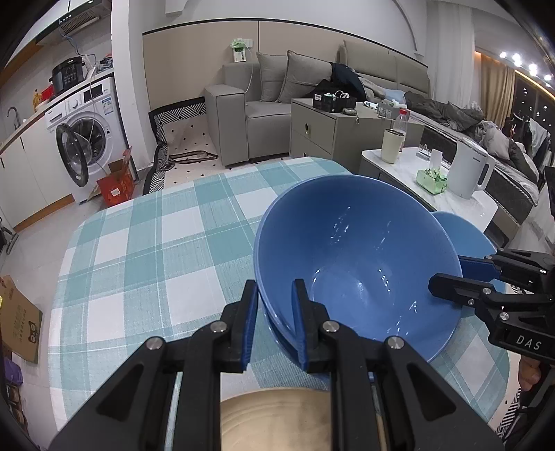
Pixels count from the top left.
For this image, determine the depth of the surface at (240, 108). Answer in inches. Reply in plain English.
Looking through the camera, the surface at (240, 108) is about 43.8 inches away.

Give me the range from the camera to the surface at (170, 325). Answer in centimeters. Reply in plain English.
Relative to the camera, the surface at (170, 325) sits at a depth of 21.9 centimeters.

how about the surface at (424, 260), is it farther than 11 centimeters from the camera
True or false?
true

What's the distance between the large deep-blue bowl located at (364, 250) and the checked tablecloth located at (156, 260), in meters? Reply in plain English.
The 3D distance between the large deep-blue bowl located at (364, 250) and the checked tablecloth located at (156, 260) comes to 0.289 meters.

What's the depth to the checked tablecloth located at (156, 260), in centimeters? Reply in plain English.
The camera sees the checked tablecloth located at (156, 260) at a depth of 29.0 centimeters.

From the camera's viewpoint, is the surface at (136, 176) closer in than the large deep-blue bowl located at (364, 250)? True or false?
false

